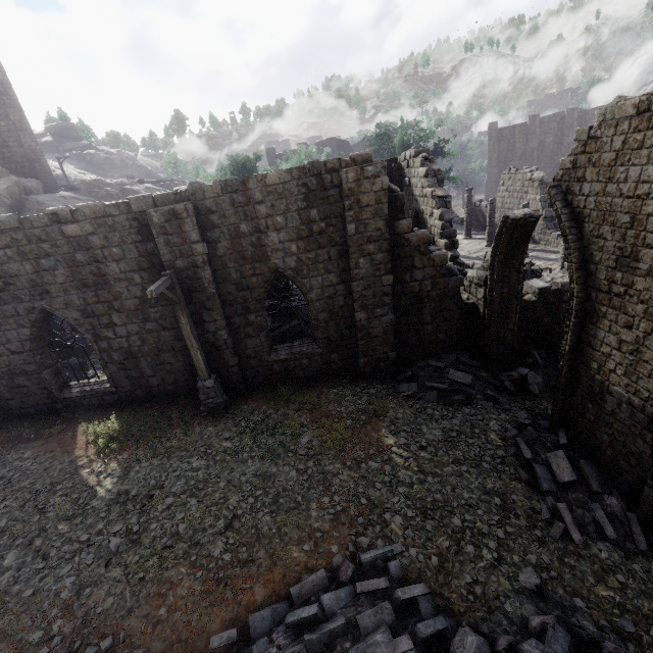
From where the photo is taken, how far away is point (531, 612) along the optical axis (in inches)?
219

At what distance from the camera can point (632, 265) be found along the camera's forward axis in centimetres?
589

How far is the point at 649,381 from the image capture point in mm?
5926

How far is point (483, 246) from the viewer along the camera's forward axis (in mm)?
24266

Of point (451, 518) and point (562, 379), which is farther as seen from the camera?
point (562, 379)

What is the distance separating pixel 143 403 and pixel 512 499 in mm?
11758

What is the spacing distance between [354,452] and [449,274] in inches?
257

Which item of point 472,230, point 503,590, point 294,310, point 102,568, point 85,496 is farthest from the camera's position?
point 472,230

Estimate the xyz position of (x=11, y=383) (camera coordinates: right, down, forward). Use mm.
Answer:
(-10861, 1954, 11266)

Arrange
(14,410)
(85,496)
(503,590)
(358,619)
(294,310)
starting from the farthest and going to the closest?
(294,310), (14,410), (85,496), (503,590), (358,619)

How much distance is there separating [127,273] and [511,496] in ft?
39.5

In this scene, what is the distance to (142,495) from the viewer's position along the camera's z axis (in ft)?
26.7

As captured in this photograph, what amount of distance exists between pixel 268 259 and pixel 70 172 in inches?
2523

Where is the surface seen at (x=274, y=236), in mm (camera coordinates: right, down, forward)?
(-1577, -2763, 9992)

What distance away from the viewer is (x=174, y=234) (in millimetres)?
9438

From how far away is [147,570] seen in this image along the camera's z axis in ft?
21.3

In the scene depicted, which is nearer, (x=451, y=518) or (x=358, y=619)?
(x=358, y=619)

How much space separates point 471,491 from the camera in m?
7.54

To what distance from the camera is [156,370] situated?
11.5 metres

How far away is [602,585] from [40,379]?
16.0 metres

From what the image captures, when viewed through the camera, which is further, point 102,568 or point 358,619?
point 102,568

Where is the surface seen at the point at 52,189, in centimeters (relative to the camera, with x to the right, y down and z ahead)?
(-3005, -1505, 3581)

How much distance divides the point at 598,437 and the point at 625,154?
5.81 metres
